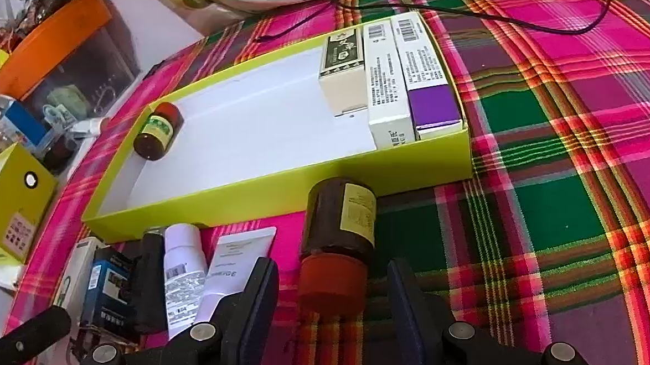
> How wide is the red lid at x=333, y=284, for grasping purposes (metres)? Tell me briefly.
The physical width of the red lid at x=333, y=284 comes out to 0.026 metres.
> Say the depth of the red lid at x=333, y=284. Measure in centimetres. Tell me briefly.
The red lid at x=333, y=284 has a depth from the camera of 12.2 centimetres.
